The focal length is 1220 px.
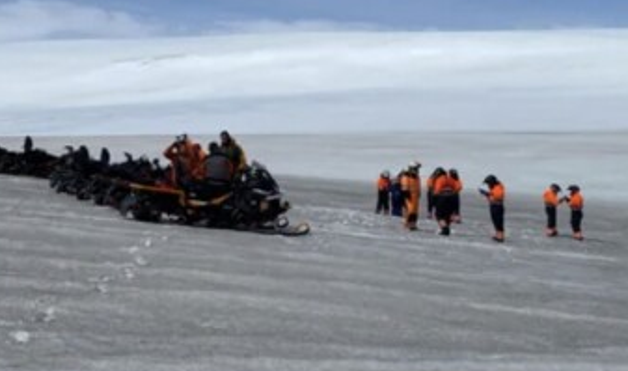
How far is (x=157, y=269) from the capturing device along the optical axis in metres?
8.82

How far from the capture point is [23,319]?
594 cm

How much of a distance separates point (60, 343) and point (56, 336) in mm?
167

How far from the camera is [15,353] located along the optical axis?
16.9ft

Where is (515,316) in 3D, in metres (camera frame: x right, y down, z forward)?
(1.38, 0.90, 8.47)

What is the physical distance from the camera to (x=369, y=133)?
179 ft

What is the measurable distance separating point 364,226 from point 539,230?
168 inches

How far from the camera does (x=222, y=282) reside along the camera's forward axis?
8.45 m

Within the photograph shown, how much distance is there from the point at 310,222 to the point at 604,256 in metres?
4.02

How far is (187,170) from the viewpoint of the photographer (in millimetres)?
14654

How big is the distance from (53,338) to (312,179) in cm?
2810

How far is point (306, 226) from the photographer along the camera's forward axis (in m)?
14.8

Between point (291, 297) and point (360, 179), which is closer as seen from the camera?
point (291, 297)

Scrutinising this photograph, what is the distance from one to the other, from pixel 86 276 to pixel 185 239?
393 centimetres

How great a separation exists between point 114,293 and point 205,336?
126cm

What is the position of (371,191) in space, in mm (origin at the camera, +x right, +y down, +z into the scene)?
(1426, 136, 30262)

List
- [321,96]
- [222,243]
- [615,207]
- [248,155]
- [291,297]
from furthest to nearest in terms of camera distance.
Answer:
[321,96]
[248,155]
[615,207]
[222,243]
[291,297]

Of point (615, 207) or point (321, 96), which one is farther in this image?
point (321, 96)

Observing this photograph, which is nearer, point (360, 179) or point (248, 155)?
point (360, 179)

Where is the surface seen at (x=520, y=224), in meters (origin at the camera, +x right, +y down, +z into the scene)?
(3.69, 0.70, 21.90)

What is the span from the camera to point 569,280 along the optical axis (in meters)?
12.2

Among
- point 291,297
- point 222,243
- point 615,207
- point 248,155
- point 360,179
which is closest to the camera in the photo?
point 291,297

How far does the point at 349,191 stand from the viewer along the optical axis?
1144 inches
